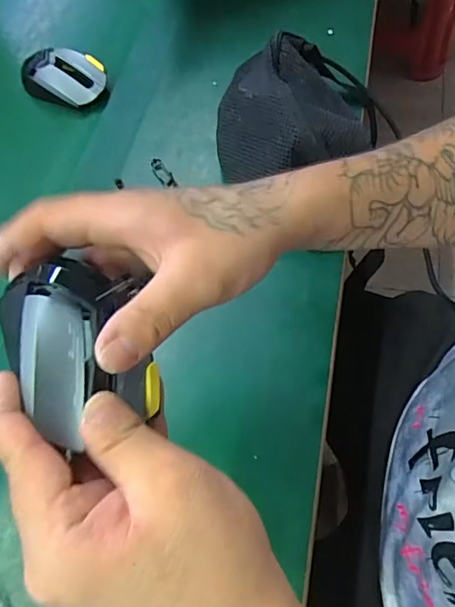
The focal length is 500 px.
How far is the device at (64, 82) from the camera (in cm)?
59.4
